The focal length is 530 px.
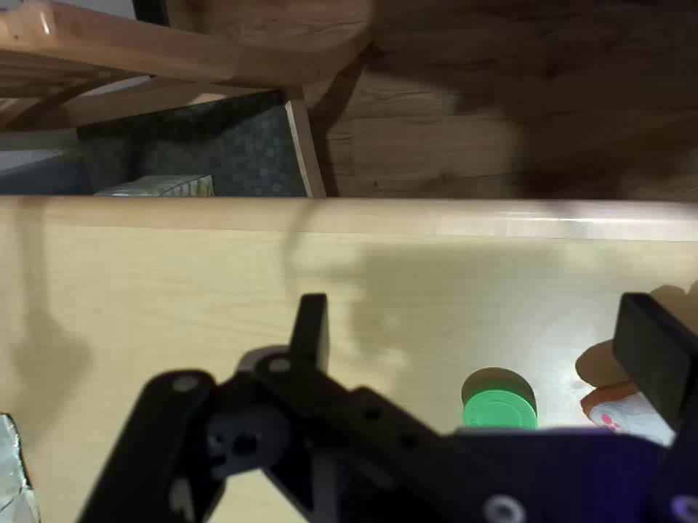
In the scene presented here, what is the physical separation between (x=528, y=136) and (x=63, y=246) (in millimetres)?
960

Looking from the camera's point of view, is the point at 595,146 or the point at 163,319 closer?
the point at 163,319

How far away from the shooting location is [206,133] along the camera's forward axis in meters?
0.88

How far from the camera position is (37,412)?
0.74 m

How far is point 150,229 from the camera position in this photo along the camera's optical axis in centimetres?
56.4

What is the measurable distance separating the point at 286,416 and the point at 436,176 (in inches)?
48.01

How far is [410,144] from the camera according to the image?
1.27 metres

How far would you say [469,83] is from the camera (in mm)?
1185

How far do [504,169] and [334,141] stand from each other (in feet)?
1.38

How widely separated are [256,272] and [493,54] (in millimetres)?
863

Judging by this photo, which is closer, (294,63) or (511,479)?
(511,479)

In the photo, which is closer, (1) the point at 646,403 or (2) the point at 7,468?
(1) the point at 646,403

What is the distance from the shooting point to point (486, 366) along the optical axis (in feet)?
1.66

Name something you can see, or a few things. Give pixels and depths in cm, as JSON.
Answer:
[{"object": "bear", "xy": [627, 415], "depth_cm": 42.8}]

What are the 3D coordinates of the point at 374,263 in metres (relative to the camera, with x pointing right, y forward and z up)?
(0.025, 0.501, -0.002)

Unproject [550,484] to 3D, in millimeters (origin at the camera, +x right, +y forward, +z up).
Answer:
(32, 83, -35)

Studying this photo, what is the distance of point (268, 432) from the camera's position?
0.12m

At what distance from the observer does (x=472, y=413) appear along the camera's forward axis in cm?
51.2
